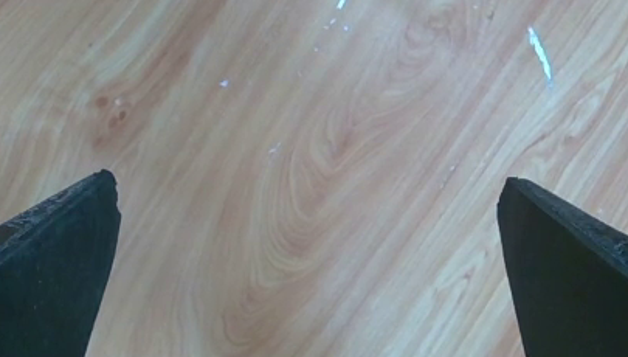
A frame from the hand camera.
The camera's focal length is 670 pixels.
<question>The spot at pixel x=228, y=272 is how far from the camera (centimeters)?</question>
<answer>Roughly 33.3 cm.</answer>
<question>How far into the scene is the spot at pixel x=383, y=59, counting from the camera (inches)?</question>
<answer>It's 13.0 in away.</answer>
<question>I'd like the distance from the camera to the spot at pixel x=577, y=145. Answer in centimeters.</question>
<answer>The spot at pixel x=577, y=145 sits about 34.8 cm away.</answer>
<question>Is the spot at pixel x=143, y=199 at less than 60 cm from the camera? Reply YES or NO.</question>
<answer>YES</answer>
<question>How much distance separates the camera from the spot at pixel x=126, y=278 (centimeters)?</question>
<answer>Looks like 32.8 cm.</answer>
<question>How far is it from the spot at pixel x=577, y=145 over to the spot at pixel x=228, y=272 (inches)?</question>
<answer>Close to 7.5 in.</answer>
